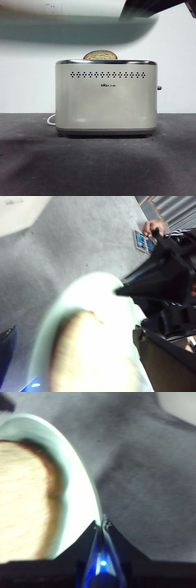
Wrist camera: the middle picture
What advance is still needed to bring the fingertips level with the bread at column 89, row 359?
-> 1.2 centimeters
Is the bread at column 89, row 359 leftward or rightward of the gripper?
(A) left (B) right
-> (B) right
